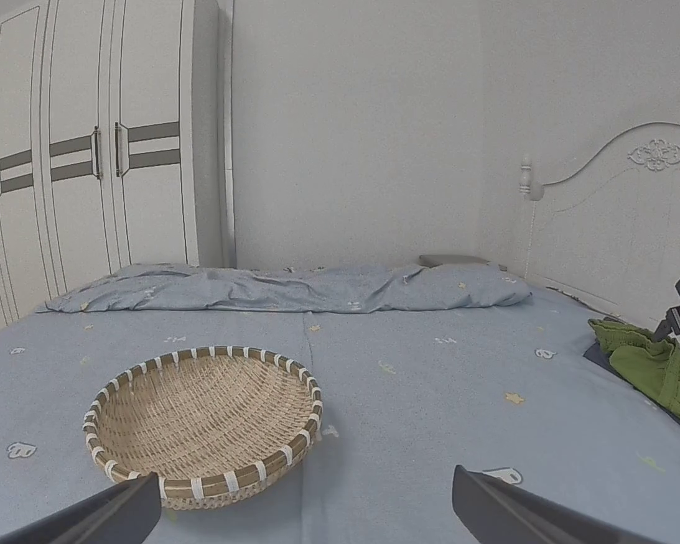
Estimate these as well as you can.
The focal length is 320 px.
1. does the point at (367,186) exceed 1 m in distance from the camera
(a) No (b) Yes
b
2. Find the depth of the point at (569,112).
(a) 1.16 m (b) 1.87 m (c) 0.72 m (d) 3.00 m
a
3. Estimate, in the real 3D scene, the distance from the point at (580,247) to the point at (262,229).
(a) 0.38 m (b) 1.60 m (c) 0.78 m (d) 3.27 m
b
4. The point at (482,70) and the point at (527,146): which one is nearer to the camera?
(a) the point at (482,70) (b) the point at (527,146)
b
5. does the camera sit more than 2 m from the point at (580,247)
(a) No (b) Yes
a
